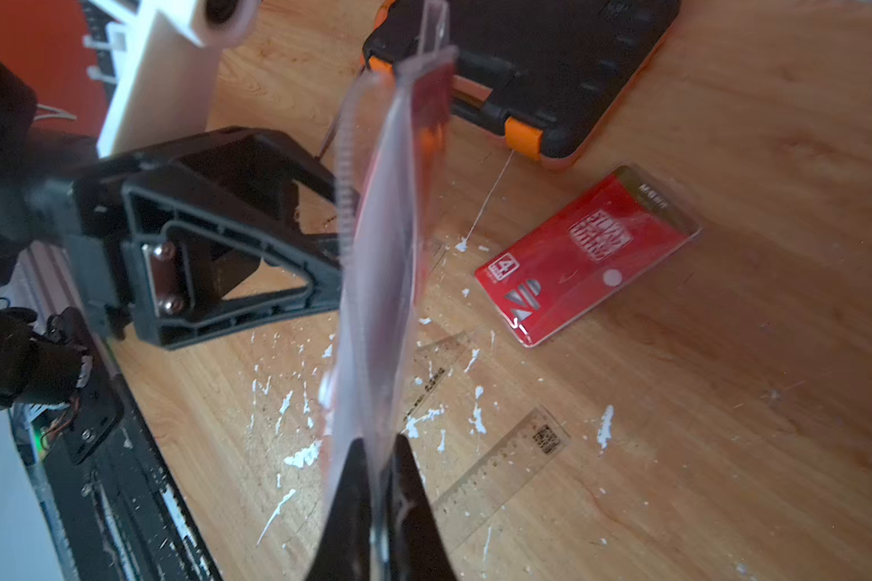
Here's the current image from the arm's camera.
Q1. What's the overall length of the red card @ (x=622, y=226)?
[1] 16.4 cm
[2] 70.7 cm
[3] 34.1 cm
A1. 1

